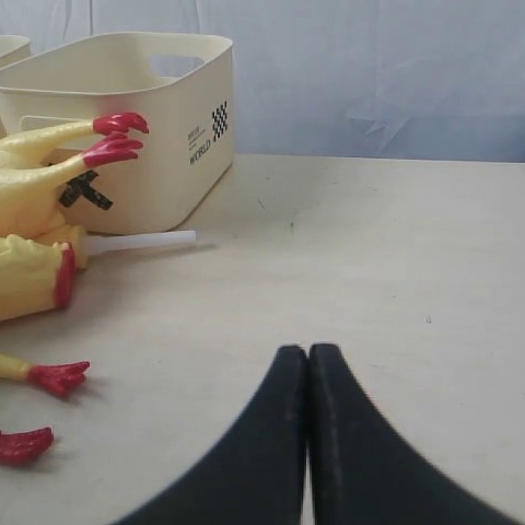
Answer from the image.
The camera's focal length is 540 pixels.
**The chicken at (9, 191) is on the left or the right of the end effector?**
left

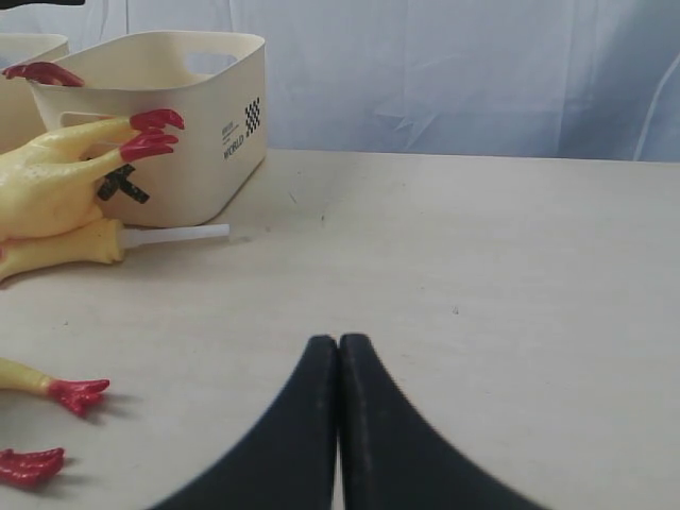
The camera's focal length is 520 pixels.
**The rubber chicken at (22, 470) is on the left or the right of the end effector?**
left

